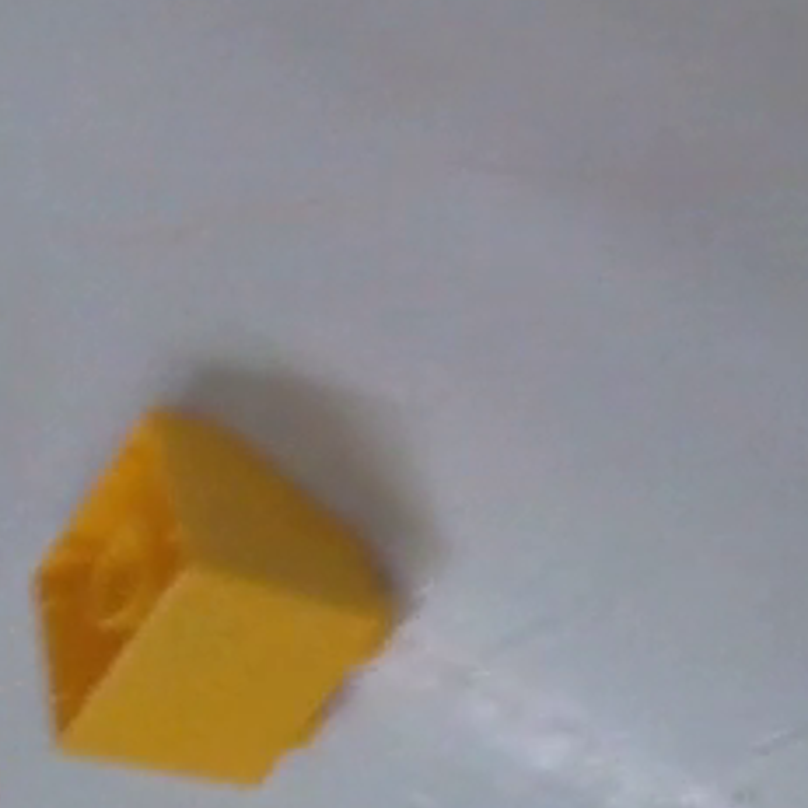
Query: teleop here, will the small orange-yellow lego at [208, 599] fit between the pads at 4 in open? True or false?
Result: true
